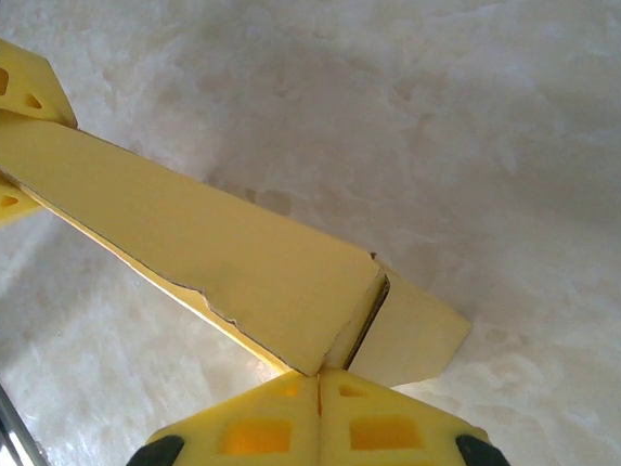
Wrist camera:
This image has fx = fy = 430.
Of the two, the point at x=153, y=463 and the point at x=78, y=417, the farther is the point at x=78, y=417.
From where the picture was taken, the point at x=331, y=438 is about sixty-four millimetres away.
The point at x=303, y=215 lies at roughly two hundred sixty-one millimetres from the camera.
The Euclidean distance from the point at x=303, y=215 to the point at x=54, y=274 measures two hundred sixty-three millimetres.
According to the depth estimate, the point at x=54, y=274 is three hundred eighty-four millimetres from the camera.
